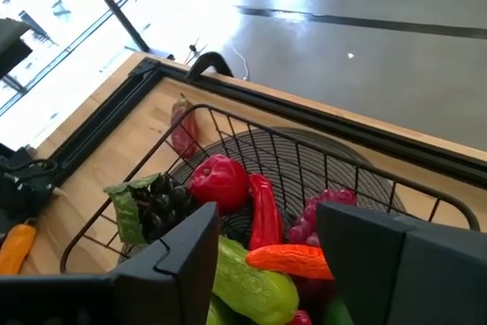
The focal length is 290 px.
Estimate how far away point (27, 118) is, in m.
2.538
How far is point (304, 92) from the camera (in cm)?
160.9
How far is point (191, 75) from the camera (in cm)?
56.0
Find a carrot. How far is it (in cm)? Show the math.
Pixel: (10, 250)
Edge pixels: (2, 244), (25, 258)
Size in the image = √((25 − 2)² + (258 − 244)²) = 27 px
True size ≈ 4.3 cm
Distance from the camera = focal length × true size ÷ size in the image = 290 × 4.3 ÷ 27 = 46.2 cm
